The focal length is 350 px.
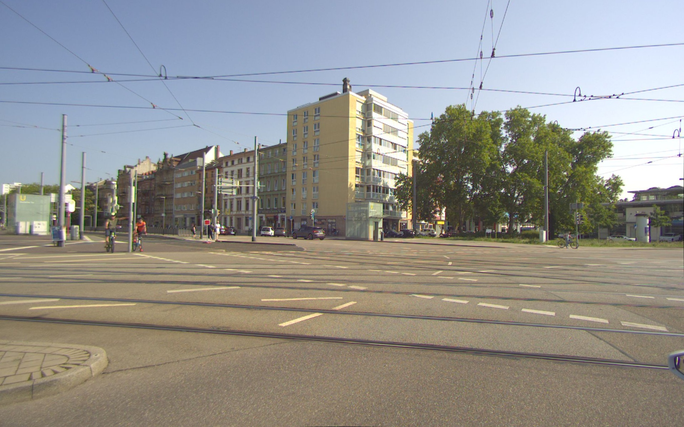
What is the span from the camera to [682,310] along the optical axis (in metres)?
6.29

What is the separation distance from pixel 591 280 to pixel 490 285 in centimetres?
363

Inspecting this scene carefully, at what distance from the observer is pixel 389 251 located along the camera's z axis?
65.0 feet

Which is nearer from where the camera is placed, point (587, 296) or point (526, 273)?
point (587, 296)

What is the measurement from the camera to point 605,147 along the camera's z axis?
191ft

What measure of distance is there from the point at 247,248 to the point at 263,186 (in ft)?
173

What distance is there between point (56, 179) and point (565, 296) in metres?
26.1

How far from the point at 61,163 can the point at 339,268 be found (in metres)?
20.0

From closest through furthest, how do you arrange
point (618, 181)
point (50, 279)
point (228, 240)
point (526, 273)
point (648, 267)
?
1. point (50, 279)
2. point (526, 273)
3. point (648, 267)
4. point (228, 240)
5. point (618, 181)

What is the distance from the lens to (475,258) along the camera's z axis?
16427 mm

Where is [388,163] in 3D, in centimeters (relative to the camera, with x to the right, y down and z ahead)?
(796, -923, 6375)

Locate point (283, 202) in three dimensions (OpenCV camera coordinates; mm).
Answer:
(-11800, -2568, 67211)

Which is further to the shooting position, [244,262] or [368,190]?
[368,190]

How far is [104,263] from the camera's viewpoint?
11769 mm

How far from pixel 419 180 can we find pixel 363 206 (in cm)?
1766

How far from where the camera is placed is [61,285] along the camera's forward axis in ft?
24.8

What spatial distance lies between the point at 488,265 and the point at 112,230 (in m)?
17.6

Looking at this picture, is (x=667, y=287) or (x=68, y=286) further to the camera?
(x=667, y=287)

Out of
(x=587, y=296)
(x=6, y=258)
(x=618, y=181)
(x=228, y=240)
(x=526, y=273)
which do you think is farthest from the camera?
(x=618, y=181)

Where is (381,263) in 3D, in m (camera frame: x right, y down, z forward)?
(1.38, 1.73, 13.22)

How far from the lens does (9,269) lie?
10016mm

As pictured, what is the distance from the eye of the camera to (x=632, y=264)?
14.7 m

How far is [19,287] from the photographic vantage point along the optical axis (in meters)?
7.39
